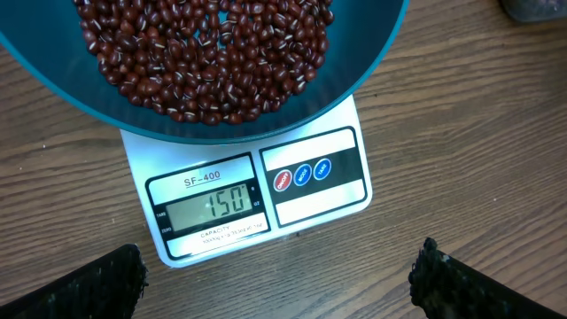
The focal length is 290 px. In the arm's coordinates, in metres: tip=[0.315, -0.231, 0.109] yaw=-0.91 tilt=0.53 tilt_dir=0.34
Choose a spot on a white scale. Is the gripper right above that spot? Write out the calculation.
White scale: at (231, 196)
Where the gripper would land: (256, 217)
Offset right in the picture ≈ -0.017 m
Offset up in the picture ≈ 0.014 m
Picture right, in the arm's axes = (cos(yaw), sin(yaw)) = (cos(-0.91), sin(-0.91)) = (0.614, -0.790)
Picture up, in the arm's axes = (-sin(yaw), cos(yaw)) = (0.790, 0.614)
Move = offset right · picture right + offset up · picture up = -0.017 · (0.614, -0.790) + 0.014 · (0.790, 0.614) = (0.001, 0.022) m
New position = tip + move = (0.315, -0.231) + (0.001, 0.022) = (0.316, -0.209) m
Distance to move = √(0.001² + 0.022²) = 0.022 m
Lined up (within 0.02 m)? 0.022 ≥ 0.02, so no
